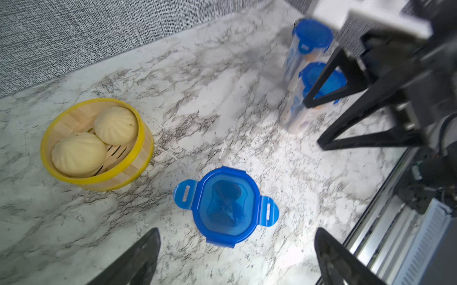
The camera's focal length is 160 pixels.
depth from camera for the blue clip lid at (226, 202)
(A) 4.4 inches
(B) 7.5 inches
(B)

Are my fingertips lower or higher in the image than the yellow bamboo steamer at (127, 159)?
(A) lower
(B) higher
(A)

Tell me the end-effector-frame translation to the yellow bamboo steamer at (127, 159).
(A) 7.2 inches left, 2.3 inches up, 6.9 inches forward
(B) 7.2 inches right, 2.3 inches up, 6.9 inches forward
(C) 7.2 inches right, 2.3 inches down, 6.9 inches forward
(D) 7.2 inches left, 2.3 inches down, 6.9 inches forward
(D)

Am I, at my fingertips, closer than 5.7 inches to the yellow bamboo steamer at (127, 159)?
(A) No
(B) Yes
(A)

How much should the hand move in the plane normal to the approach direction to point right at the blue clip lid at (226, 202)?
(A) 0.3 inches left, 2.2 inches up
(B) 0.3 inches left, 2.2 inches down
(B)

